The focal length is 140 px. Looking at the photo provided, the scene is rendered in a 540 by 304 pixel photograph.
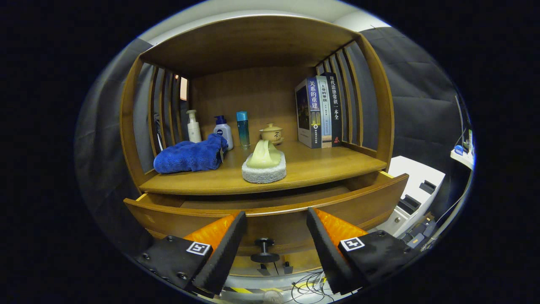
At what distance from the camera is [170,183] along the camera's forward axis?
0.212 m

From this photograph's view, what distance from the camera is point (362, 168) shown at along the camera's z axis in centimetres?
22.1

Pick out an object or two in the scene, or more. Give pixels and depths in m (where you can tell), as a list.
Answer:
- countertop (320, 169): 0.244 m
- yellow-handled scrub sponge (264, 164): 0.212 m
- blue cloth (190, 156): 0.249 m
- teal bottle (242, 128): 0.446 m
- white box (415, 185)
- white lotion bottle (222, 131): 0.440 m

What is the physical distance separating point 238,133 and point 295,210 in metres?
0.450

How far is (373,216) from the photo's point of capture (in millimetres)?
150

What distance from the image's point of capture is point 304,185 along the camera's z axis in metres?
0.210

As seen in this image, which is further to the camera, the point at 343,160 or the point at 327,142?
the point at 327,142

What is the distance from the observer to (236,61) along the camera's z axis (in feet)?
1.161

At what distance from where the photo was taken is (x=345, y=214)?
14.2cm

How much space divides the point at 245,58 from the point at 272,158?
1.367 feet

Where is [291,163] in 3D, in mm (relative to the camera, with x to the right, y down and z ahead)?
(36, 14, 286)

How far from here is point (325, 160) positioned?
11.23 inches

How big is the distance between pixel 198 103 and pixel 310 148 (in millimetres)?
473

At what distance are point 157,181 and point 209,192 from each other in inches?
6.18

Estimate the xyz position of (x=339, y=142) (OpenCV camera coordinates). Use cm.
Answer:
(20.4, -5.6, 39.2)

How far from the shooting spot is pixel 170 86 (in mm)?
282

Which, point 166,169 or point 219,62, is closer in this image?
point 166,169
